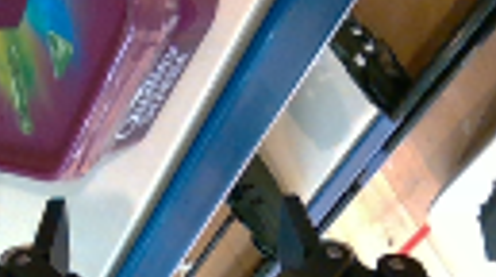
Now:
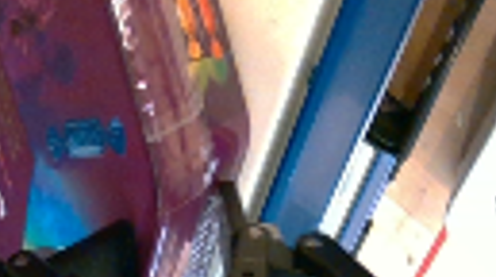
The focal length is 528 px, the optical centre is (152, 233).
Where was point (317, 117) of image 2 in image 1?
out of view
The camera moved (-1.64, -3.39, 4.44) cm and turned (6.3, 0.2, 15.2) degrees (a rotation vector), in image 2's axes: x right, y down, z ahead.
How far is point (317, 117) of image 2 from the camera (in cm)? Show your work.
In image 1: out of view, so can't triangulate
Depth: about 19.1 cm
